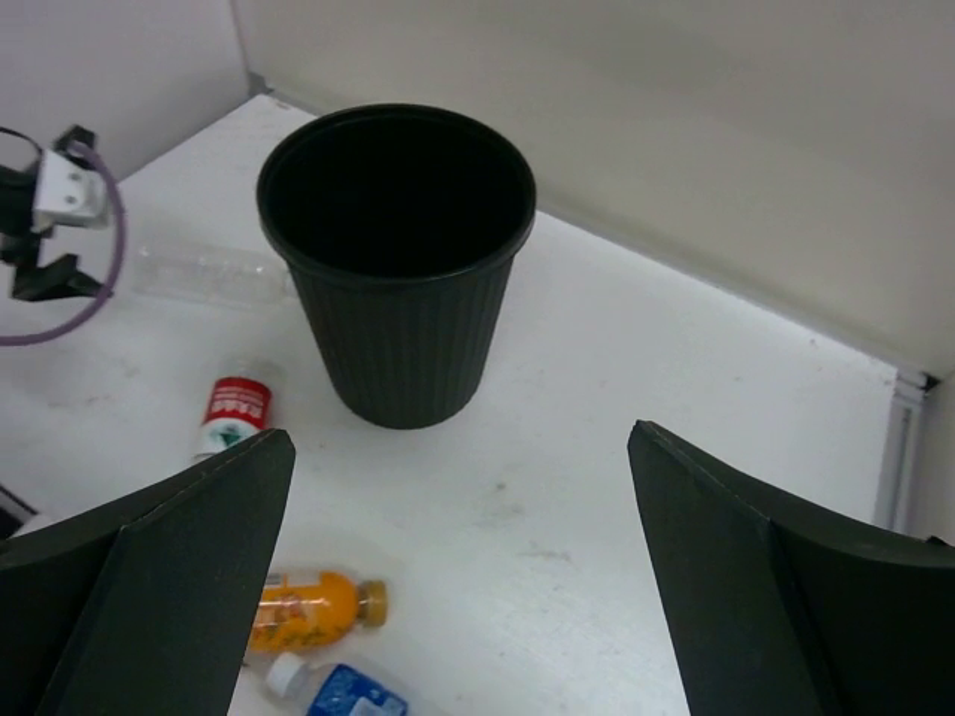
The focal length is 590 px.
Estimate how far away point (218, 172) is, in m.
0.903
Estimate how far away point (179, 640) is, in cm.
9.4
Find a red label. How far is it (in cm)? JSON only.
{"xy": [240, 399], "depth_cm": 60.4}
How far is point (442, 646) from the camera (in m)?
0.539
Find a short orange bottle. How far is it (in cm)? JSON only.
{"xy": [306, 610], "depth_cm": 48.9}
